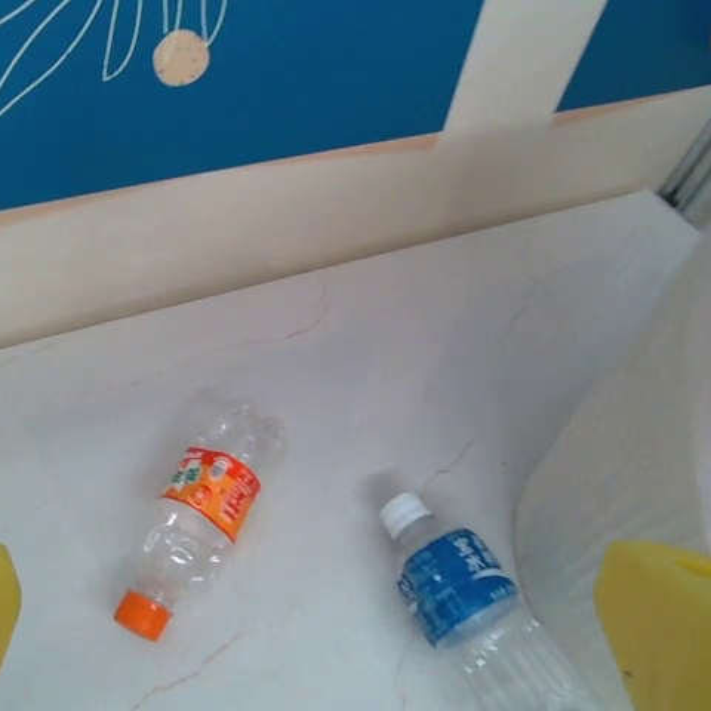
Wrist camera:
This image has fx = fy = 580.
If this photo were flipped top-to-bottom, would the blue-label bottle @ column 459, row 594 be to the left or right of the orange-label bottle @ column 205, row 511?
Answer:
right
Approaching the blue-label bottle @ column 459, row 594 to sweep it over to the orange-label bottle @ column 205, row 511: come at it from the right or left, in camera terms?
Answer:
right
